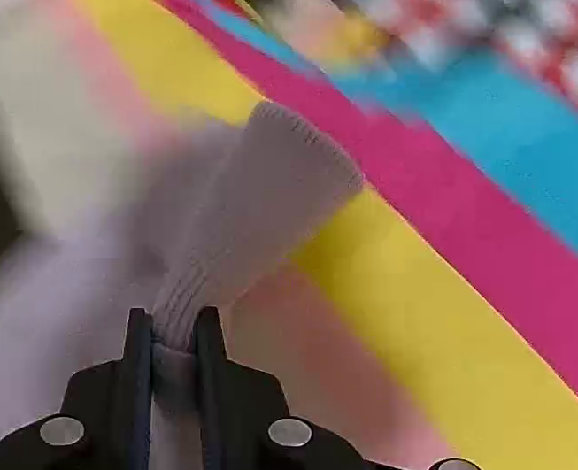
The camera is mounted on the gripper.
1. Estimate the distance from the camera to pixel (454, 155). No need to be exact. Say it as you would aloud.
two hundred thirty-four millimetres
2. What is the distance between the camera and pixel (355, 460)? No need to be exact. Say it as you would aloud.
seventy-seven millimetres
3. What's the depth to pixel (447, 435)? No need to be exact. Say it as you would aloud.
one hundred seventy-seven millimetres
4. Need depth of pixel (201, 111) from the camera. No need to be exact. Say it as you would aloud.
two hundred sixty-four millimetres
5. Need depth of pixel (202, 132) from the camera. No need to be exact. Say it as you would aloud.
two hundred fifty-five millimetres
6. Pixel (127, 443) is less than 170 millimetres from camera, true?
yes
